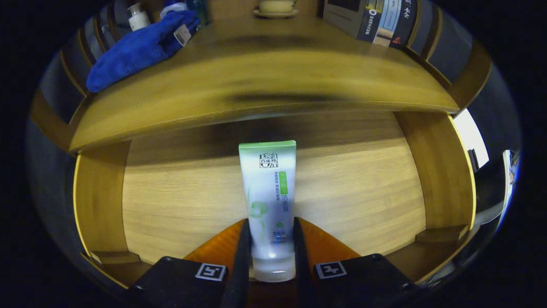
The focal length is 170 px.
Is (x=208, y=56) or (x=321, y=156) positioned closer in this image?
(x=208, y=56)

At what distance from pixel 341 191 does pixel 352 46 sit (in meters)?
0.224

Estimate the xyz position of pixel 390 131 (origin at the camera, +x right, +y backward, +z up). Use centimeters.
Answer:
(20.2, -24.2, 4.6)

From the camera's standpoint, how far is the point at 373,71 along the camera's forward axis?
0.462ft

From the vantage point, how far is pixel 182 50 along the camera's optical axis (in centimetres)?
17.6

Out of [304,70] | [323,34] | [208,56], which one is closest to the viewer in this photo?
[304,70]

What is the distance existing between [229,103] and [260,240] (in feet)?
0.408

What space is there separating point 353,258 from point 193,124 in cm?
14.7

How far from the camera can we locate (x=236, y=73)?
137mm

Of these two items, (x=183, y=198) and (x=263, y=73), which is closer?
(x=263, y=73)

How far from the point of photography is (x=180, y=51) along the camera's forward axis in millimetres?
176

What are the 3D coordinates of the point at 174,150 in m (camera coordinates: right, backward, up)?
(-0.156, -0.236, 0.006)

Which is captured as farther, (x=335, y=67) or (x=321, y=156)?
(x=321, y=156)

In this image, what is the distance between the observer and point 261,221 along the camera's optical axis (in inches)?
4.67

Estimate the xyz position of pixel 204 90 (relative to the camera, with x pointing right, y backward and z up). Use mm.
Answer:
(-59, -129, 63)

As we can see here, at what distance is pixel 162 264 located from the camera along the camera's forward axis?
5.3cm

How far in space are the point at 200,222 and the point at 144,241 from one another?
12.2cm

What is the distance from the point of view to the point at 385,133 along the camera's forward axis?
240mm

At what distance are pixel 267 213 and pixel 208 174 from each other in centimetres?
13.2

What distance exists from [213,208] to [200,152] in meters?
0.094

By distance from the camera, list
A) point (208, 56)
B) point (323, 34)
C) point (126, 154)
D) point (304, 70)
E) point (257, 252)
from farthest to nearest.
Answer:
point (126, 154) > point (323, 34) > point (208, 56) > point (304, 70) > point (257, 252)

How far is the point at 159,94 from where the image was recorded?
0.438ft

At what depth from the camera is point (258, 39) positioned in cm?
17.2
